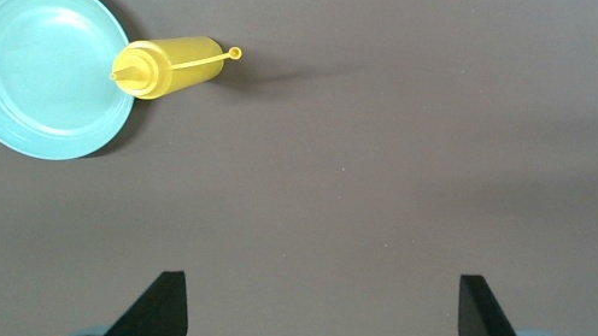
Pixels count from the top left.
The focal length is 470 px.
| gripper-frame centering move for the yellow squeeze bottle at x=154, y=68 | Left: 14.9 centimetres, then up: 7.3 centimetres. |
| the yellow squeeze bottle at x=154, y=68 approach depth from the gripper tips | 21.8 centimetres. |
